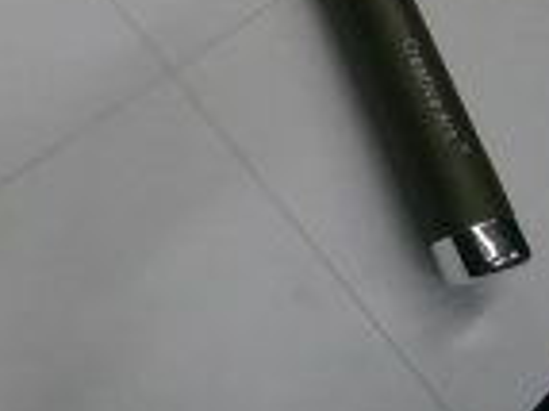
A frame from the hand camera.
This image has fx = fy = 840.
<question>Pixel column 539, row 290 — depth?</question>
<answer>8.1 inches</answer>
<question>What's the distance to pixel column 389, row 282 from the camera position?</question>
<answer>7.6 inches</answer>
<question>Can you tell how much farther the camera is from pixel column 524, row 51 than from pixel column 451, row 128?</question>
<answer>1.5 inches</answer>
